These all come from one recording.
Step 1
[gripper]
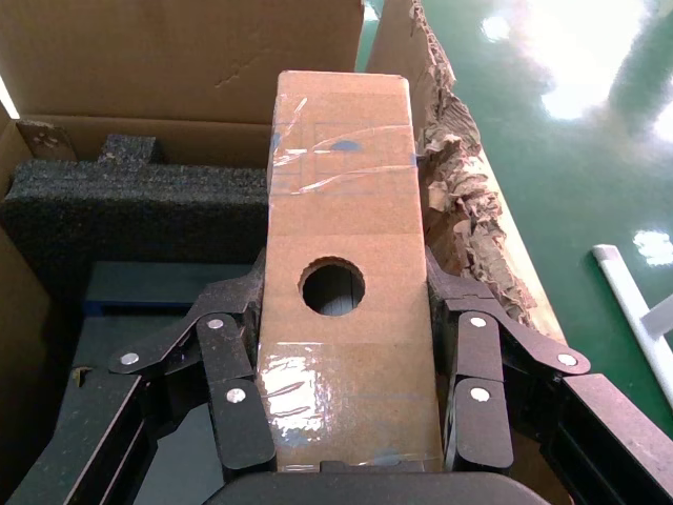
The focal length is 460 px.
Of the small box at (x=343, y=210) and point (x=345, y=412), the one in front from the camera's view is point (x=345, y=412).
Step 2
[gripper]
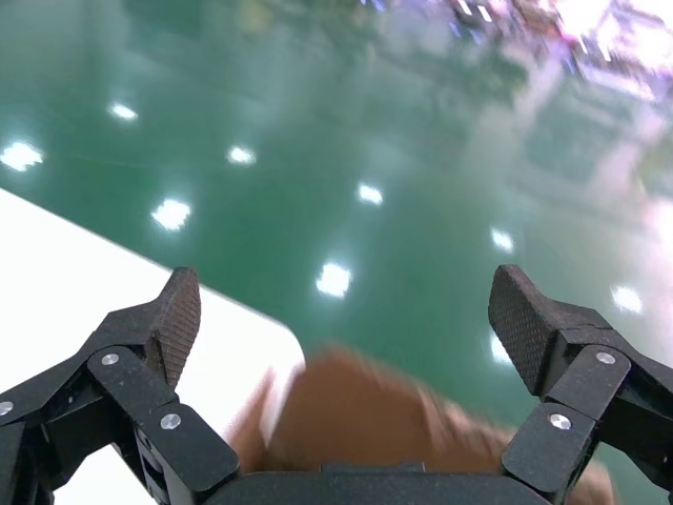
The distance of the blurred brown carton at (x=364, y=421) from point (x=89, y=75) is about 90.8cm.
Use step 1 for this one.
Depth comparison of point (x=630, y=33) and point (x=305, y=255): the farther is point (x=630, y=33).
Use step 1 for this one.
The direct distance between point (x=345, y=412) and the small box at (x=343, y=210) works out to 6.0cm.
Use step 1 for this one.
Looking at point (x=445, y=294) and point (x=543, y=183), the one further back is point (x=543, y=183).
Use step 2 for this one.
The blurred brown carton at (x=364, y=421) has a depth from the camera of 38.0cm.
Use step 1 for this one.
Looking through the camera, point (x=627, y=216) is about 148.3cm away.
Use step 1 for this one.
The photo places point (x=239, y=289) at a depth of 12.6cm.
